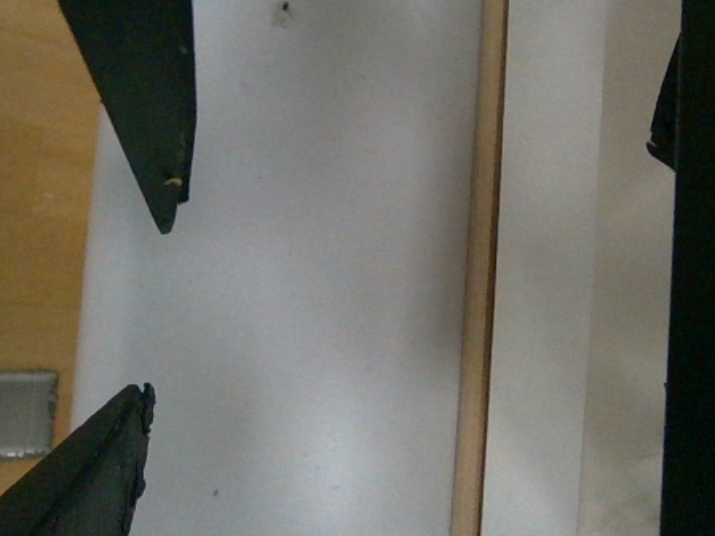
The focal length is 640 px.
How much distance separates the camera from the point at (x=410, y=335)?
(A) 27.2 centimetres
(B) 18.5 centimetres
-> (A)
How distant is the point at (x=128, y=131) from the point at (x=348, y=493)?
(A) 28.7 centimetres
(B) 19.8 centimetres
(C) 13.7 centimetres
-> (B)
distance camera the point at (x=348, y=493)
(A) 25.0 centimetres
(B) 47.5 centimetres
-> (A)
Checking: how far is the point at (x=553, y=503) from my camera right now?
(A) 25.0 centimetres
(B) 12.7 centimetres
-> (A)
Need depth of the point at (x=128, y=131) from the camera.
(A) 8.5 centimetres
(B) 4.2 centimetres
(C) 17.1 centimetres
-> (A)
